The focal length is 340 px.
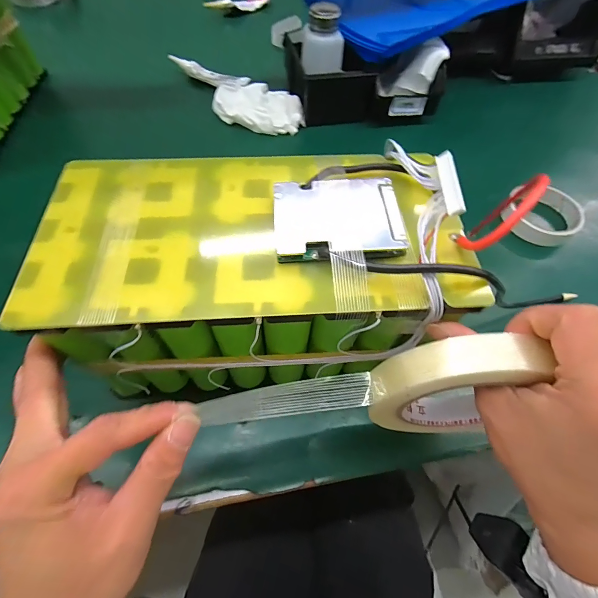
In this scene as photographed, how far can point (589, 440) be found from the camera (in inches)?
5.97

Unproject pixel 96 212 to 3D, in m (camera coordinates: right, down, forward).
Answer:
(-0.136, -0.058, 0.226)

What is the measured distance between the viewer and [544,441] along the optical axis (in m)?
0.164

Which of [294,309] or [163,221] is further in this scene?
[163,221]

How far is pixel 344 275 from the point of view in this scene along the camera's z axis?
0.642ft

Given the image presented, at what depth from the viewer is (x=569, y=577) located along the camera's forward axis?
0.634 feet

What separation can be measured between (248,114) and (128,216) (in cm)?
34.6

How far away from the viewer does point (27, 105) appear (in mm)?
531

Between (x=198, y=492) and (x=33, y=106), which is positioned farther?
(x=33, y=106)

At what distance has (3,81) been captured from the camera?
0.488 metres

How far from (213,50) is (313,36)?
1.270ft

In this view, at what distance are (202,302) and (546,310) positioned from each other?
18.2 centimetres

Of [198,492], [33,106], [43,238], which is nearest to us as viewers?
[43,238]

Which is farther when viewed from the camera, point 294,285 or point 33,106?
point 33,106

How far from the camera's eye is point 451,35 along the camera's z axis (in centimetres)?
60.9

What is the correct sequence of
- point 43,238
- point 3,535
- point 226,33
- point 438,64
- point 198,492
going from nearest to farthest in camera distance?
1. point 3,535
2. point 43,238
3. point 198,492
4. point 438,64
5. point 226,33

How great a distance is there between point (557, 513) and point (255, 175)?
0.273 meters

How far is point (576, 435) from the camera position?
15.4 cm

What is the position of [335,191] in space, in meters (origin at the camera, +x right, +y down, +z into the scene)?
(0.024, -0.072, 0.227)

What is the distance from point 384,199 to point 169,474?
206mm

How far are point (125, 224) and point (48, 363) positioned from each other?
98mm

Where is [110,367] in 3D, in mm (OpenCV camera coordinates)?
(-133, 48, 239)

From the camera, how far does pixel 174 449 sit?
7.10 inches
